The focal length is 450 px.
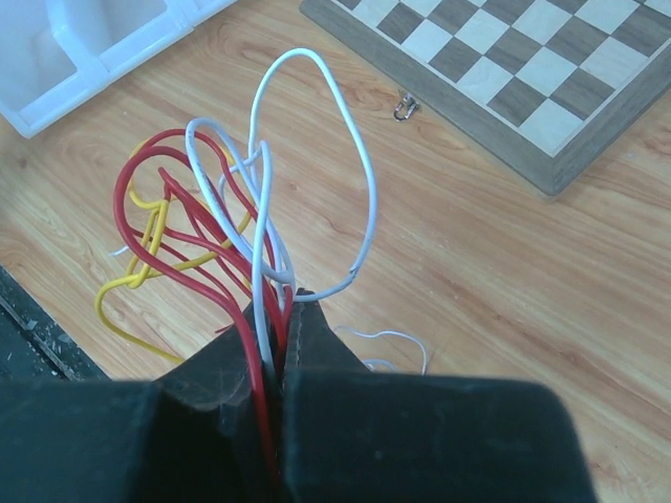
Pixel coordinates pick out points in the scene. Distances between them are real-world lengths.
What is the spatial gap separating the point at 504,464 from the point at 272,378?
7.2 centimetres

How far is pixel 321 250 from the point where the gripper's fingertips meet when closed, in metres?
0.251

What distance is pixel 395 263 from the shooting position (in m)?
0.379

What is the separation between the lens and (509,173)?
367mm

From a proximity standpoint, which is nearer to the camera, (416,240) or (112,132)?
(416,240)

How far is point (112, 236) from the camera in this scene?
469 mm

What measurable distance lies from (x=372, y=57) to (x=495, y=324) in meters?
0.245

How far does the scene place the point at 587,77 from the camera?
339 mm

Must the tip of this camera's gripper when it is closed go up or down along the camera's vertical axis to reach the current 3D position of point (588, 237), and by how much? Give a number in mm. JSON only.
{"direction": "up", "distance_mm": 28}

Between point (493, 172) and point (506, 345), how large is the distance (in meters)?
0.136

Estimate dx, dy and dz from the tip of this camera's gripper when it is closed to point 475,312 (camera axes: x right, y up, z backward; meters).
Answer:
(0.125, -0.030, -0.207)

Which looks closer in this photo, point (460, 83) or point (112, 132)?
point (460, 83)

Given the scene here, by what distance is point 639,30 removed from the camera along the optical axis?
335 mm

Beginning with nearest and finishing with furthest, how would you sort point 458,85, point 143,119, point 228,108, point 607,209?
1. point 607,209
2. point 458,85
3. point 228,108
4. point 143,119

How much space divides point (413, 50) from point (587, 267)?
0.720 feet

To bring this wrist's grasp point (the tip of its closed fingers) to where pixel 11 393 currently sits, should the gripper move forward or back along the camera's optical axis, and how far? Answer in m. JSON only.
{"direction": "back", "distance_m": 0.116}

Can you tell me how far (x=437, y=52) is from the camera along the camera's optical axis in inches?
14.81

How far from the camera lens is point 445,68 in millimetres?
372

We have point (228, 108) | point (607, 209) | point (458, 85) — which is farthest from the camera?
point (228, 108)

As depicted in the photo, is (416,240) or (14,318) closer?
(416,240)

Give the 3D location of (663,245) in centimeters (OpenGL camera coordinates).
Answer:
(22.7, 0.4, -33.0)

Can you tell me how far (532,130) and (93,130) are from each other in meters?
0.462

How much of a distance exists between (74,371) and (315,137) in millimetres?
356

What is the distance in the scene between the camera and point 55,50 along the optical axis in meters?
0.548

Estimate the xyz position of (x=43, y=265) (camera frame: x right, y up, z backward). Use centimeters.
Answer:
(-33.7, -1.6, -49.0)

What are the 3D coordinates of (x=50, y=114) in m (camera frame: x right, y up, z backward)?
(-0.325, 0.156, -0.484)

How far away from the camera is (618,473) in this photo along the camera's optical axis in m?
0.313
